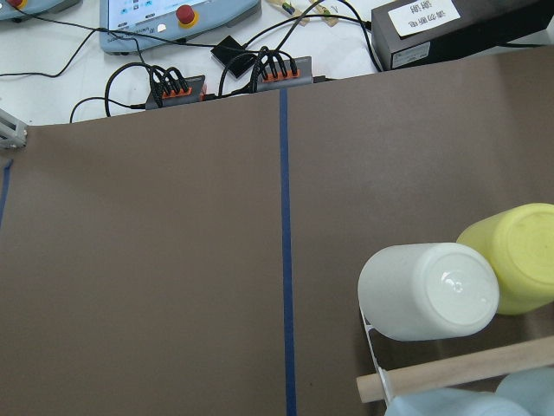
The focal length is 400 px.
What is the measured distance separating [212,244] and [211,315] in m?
0.079

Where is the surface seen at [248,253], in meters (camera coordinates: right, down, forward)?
(-0.034, 0.052, 0.450)

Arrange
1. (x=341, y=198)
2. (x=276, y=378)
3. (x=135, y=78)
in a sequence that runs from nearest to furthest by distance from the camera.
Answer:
1. (x=276, y=378)
2. (x=341, y=198)
3. (x=135, y=78)

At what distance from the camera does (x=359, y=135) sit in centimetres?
46.2

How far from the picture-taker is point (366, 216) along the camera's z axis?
0.432 m

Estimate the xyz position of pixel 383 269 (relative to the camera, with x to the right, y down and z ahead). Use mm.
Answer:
(76, 46, 290)

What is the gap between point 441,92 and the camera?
0.454m

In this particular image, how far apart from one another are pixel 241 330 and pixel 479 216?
0.895 feet

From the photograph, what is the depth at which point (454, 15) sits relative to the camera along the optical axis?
1.705 ft

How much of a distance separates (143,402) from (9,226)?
30.4cm

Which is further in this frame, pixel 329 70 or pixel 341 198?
pixel 329 70

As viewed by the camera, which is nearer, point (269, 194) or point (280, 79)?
point (269, 194)

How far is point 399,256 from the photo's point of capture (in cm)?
28.2

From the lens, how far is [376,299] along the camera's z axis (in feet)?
0.958

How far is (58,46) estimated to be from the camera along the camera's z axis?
2.540 feet

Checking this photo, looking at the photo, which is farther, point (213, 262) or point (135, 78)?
point (135, 78)

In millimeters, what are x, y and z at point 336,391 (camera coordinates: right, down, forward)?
(56, 178, 387)

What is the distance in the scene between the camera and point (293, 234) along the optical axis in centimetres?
44.4

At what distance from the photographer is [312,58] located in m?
0.629

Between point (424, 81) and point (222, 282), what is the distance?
32.7cm

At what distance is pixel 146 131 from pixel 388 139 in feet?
1.016

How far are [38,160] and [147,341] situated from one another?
1.007 feet

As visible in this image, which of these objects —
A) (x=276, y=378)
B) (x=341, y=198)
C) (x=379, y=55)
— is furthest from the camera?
(x=379, y=55)
